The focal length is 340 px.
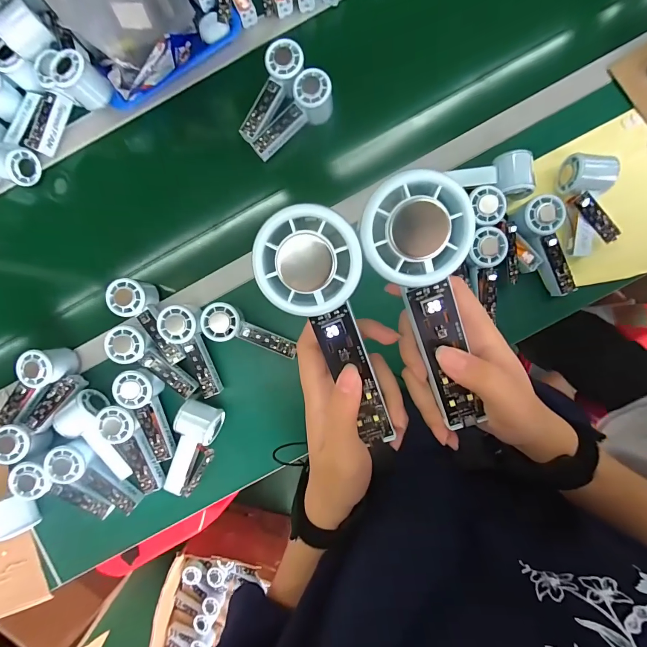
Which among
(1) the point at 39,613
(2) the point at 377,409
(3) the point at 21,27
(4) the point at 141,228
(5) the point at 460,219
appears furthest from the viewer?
(4) the point at 141,228

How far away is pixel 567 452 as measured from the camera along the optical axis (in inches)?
9.19

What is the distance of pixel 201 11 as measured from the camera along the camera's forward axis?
1.810 feet

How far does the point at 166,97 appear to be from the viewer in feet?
1.890

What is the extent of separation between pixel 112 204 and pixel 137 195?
105mm

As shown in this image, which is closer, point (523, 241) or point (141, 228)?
point (523, 241)

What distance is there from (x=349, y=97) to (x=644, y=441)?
836 millimetres

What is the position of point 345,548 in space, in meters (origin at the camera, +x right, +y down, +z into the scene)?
(0.016, 0.163, 0.246)

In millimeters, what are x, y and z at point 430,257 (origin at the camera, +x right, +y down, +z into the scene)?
(57, -35, 179)

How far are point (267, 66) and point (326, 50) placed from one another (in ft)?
0.588

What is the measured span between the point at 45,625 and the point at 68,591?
0.080m

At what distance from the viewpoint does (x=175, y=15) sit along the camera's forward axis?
0.548 m

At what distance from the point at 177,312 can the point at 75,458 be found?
27.1 centimetres

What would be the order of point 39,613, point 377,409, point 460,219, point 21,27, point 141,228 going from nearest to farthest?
point 460,219 → point 377,409 → point 21,27 → point 39,613 → point 141,228

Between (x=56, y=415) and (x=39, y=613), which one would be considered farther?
(x=39, y=613)

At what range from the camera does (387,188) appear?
0.566ft

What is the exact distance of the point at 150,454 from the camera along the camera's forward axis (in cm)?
53.8

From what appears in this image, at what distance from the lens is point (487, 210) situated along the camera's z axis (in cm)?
49.2

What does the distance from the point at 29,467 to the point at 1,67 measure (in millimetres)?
623

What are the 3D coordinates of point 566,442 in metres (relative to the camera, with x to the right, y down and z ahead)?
(0.168, 0.082, 0.234)

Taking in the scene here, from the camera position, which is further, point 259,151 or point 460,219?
point 259,151

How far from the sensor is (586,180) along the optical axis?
48.7cm

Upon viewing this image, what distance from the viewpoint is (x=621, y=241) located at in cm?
53.5
